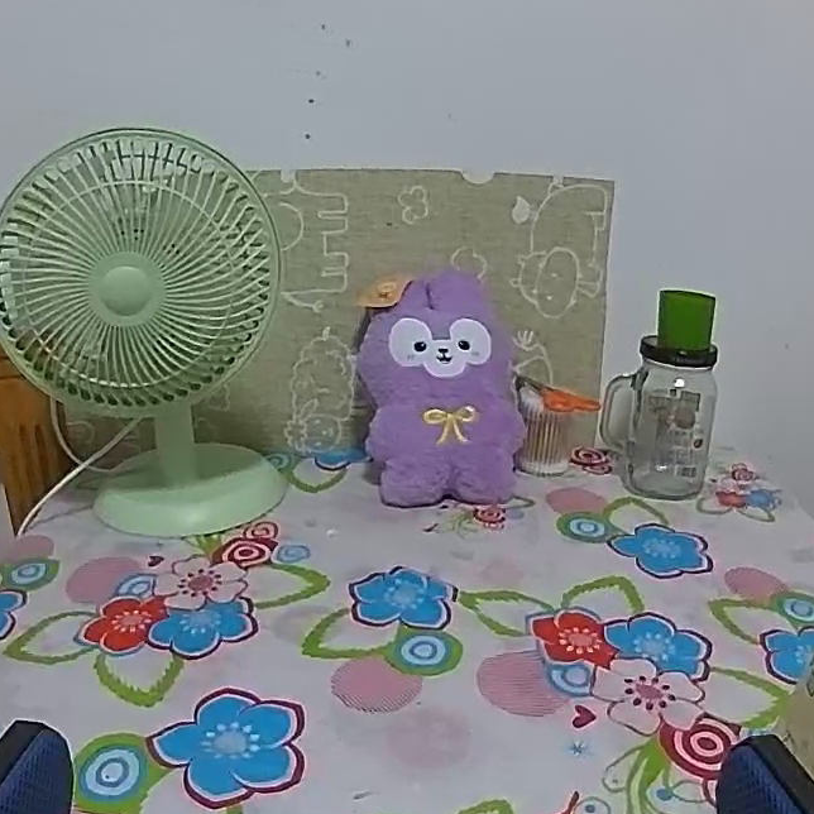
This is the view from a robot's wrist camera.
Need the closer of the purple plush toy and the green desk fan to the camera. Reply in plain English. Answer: Between the purple plush toy and the green desk fan, the one more in the foreground is the green desk fan.
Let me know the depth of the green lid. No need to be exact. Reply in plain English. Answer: The green lid lies at roughly 634 millimetres from the camera.
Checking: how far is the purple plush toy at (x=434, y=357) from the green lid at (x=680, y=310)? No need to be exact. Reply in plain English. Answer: The straight-line distance between the purple plush toy at (x=434, y=357) and the green lid at (x=680, y=310) is 223 millimetres.
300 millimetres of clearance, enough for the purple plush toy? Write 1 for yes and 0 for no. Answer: 1
